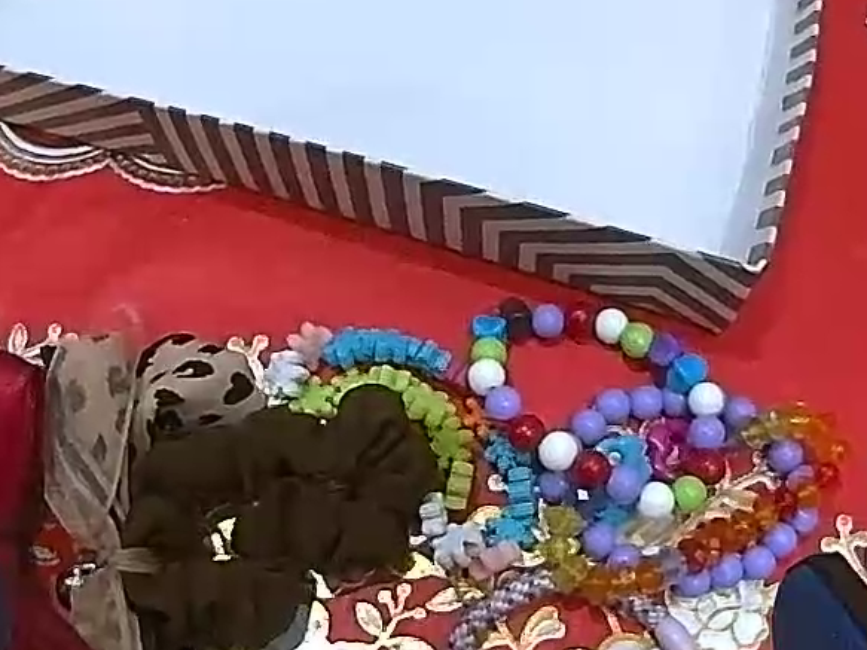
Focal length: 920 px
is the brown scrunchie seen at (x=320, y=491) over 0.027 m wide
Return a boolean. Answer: true
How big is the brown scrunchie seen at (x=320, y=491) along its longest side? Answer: 0.074 m
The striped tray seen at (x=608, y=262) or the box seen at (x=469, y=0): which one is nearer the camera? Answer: the striped tray
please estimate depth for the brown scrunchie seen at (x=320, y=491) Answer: 0.215 m
